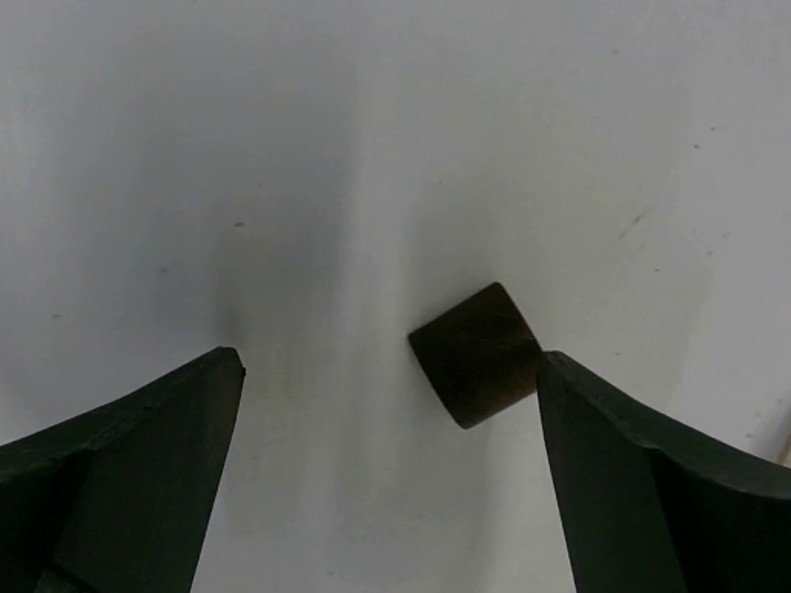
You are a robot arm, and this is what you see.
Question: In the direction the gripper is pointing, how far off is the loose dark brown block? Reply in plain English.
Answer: 11 millimetres forward.

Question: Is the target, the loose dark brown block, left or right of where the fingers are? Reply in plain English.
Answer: Right, as far as I can tell.

